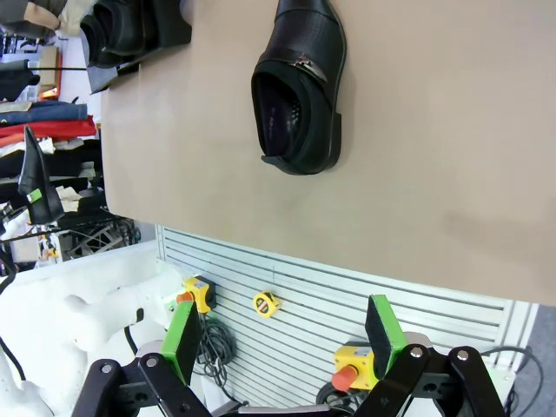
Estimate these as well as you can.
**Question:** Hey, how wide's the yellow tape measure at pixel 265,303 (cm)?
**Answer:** It measures about 5.7 centimetres.

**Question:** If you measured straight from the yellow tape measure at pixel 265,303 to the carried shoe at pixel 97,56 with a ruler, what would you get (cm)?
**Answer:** 65.9 centimetres

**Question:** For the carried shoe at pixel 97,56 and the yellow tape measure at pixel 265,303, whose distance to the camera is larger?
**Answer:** Farther: the yellow tape measure

